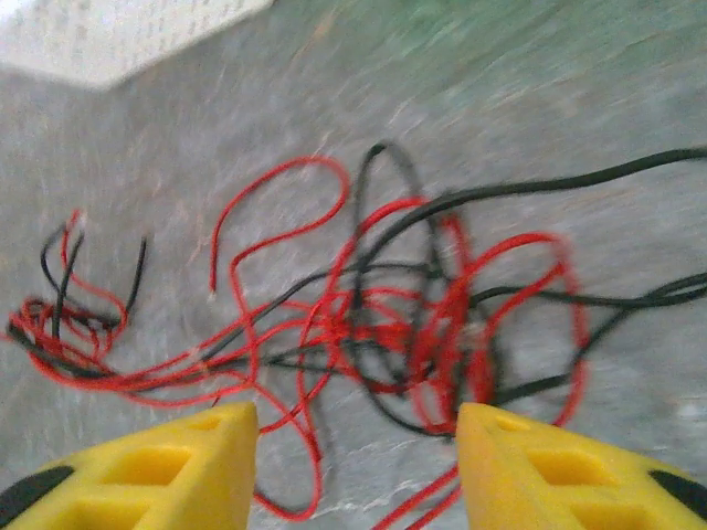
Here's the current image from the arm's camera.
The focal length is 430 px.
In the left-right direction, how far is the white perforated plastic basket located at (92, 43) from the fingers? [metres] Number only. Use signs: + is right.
-0.178
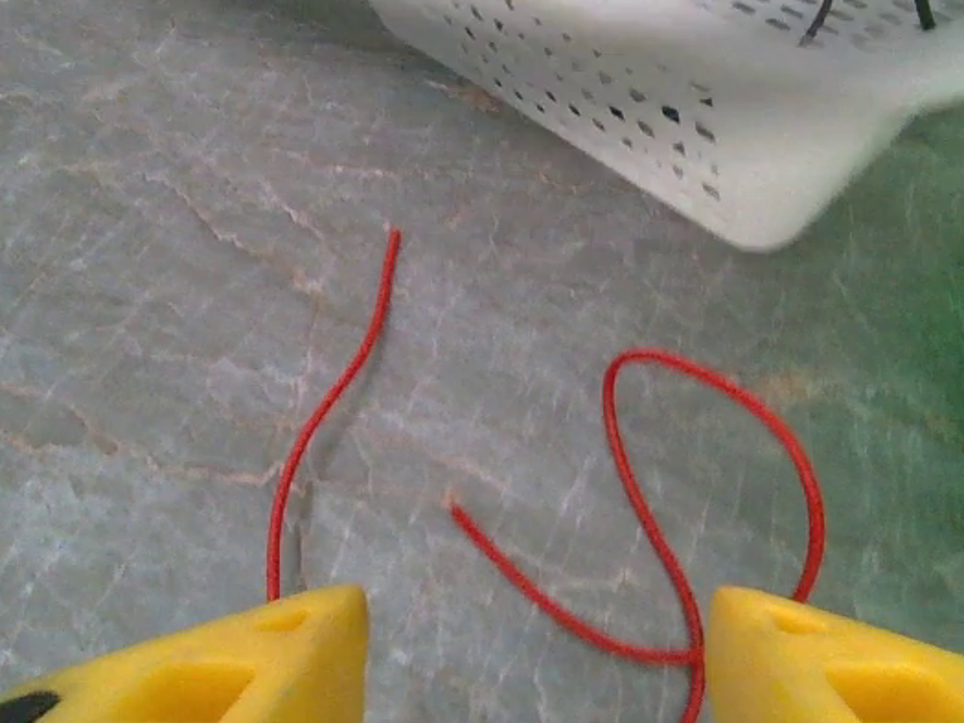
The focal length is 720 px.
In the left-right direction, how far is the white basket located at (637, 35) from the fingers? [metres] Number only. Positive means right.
+0.019
